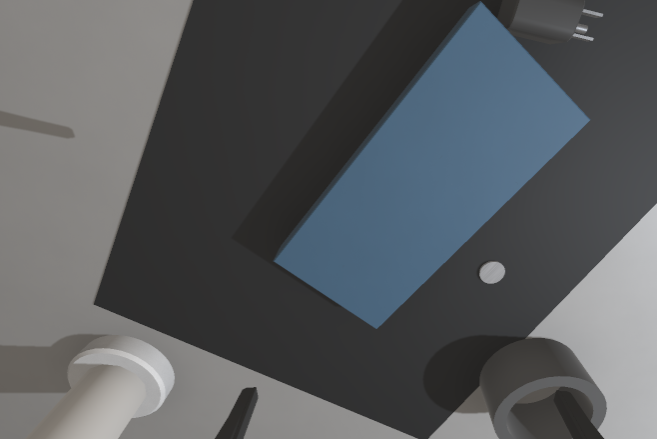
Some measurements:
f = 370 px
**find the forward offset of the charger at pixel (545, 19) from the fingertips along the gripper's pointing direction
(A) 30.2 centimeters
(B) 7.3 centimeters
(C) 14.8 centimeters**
C

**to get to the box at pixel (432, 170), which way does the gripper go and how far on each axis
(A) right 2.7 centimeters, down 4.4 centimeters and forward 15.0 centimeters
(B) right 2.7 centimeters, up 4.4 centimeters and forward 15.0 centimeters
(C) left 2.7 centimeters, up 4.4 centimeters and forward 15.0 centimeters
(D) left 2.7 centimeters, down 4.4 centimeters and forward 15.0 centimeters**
B

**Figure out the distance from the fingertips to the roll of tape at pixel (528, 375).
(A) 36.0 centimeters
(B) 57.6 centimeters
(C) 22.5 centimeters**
C

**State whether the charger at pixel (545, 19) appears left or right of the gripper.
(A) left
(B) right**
B

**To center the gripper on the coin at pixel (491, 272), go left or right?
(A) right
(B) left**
A

